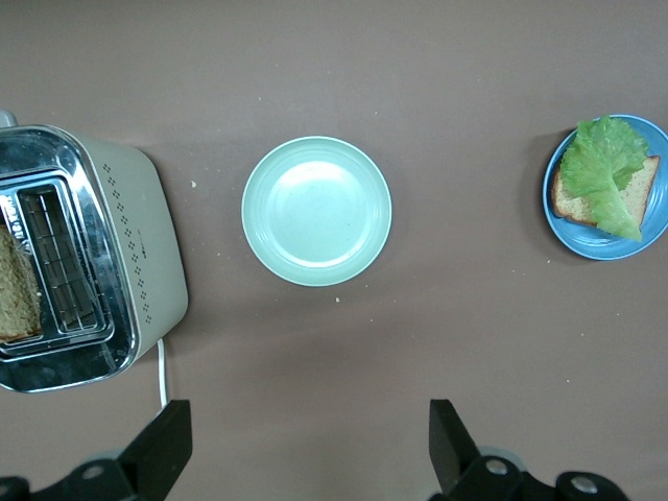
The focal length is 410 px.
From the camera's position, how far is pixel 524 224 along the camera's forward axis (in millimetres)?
578

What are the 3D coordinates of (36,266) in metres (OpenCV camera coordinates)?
(-0.281, 0.011, 0.374)

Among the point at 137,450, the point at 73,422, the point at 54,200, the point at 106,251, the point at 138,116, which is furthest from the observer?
the point at 73,422

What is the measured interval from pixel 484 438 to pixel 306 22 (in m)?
0.655

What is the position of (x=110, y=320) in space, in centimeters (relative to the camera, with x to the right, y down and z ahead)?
(-22.0, 6.4, 38.9)

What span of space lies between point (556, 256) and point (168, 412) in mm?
590

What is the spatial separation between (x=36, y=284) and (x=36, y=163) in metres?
0.112

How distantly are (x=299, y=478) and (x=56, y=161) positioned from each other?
536mm

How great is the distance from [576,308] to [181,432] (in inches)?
24.25

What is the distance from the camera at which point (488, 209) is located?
0.572m

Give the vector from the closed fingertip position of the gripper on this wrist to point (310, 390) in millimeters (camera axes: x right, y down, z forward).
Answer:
(-29, 139, 434)

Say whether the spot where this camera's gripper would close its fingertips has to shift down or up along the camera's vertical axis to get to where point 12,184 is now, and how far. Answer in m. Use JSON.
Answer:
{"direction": "up", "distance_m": 0.126}

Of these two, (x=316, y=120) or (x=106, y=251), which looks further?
(x=316, y=120)

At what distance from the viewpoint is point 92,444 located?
591 millimetres

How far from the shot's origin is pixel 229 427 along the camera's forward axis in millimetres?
600

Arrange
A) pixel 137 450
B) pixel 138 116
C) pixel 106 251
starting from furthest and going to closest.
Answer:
pixel 138 116
pixel 106 251
pixel 137 450

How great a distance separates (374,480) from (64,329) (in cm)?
48.7

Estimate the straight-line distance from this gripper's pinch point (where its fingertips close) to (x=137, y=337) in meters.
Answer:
0.300

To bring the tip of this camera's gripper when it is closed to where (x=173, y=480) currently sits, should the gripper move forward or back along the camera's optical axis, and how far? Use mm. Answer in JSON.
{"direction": "back", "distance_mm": 27}

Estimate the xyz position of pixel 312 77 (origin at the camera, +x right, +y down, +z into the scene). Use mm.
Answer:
(-33, -235, 535)

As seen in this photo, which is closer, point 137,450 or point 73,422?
point 137,450

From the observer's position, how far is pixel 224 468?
609 mm

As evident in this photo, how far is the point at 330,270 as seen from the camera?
0.561m

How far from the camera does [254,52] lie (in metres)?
0.527

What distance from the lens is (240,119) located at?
0.538m

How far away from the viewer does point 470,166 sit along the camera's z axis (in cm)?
56.2
